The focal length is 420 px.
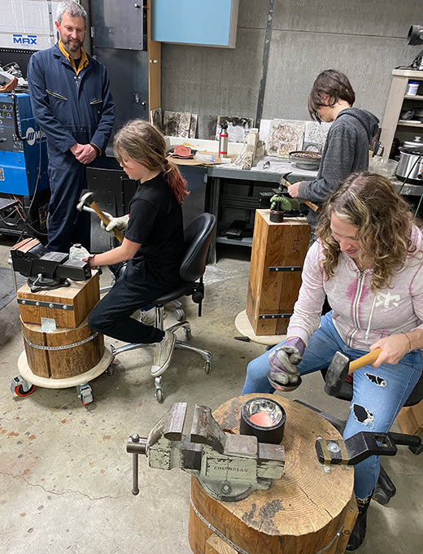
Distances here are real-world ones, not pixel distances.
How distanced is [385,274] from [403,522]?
996 mm

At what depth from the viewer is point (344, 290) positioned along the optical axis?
1443mm

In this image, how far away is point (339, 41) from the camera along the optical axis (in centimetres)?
343

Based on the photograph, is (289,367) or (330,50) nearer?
(289,367)

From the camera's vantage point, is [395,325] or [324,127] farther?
[324,127]

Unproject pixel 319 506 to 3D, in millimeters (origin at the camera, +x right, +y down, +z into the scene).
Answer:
(261, 555, 1016)

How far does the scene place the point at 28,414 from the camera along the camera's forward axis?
1.96 meters

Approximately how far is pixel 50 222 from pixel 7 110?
2.83 feet

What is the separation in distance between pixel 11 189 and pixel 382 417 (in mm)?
3147

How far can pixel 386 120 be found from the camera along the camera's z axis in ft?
11.2

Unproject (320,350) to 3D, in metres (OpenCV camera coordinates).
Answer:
(0.41, 0.27, 1.57)

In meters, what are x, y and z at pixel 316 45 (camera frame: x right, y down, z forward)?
(0.87, -1.91, 3.46)

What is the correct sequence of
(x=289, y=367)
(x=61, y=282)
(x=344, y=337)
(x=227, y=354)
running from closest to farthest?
(x=289, y=367), (x=344, y=337), (x=61, y=282), (x=227, y=354)

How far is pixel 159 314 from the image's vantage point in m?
2.29

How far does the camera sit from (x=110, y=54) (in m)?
3.39

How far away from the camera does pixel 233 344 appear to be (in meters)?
2.57

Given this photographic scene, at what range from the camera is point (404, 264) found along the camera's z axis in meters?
1.33

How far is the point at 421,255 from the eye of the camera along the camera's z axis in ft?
4.39

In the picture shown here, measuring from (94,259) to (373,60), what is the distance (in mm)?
2908

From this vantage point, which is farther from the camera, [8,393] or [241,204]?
[241,204]

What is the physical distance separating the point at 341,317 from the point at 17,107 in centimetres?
279

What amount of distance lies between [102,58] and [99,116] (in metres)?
0.66

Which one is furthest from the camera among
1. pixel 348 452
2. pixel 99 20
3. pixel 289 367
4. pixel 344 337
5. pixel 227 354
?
pixel 99 20
